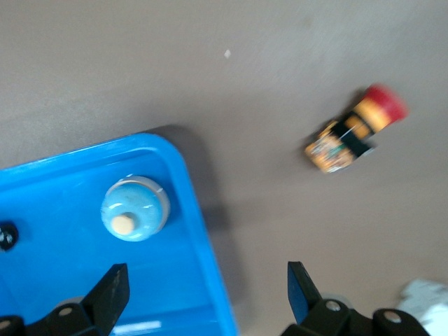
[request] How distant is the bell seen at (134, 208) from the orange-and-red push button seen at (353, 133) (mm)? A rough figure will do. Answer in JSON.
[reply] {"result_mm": 201}
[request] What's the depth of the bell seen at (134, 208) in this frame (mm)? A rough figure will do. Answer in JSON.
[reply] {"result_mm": 248}
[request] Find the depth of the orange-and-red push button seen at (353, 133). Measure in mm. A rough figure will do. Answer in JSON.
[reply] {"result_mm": 222}
